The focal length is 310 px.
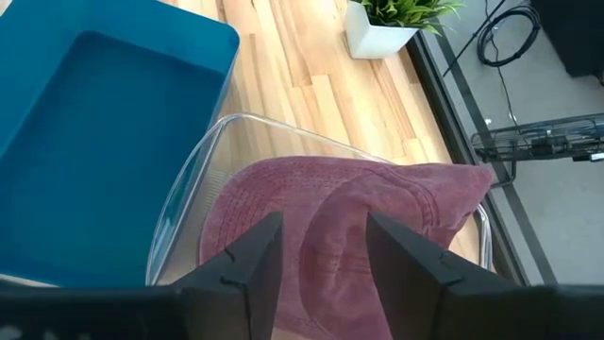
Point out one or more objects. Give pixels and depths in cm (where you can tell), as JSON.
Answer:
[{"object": "clear bin", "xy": [189, 179]}, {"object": "maroon hat", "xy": [329, 235], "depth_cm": 20.0}]

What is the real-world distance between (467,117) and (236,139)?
1.555 meters

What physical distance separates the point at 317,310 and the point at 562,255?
179.9 centimetres

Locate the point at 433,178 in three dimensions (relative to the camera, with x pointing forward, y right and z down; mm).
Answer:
(210, 92, 5)

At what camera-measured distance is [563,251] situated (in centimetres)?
146.5

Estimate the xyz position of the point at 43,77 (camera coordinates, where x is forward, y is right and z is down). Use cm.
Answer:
(30.9, -26.1, -9.5)

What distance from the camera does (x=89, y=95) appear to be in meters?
0.314

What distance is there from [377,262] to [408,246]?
1.9 centimetres

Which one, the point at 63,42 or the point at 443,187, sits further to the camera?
the point at 63,42

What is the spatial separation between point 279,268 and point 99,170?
0.914ft

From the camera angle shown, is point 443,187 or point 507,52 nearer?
point 443,187

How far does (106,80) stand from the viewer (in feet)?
1.058

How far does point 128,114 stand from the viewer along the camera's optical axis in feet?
1.040

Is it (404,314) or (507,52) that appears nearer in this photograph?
(404,314)

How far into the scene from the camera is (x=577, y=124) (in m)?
1.122

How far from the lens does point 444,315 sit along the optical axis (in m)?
0.061

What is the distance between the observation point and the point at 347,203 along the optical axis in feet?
0.676

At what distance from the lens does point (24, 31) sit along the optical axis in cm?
29.3
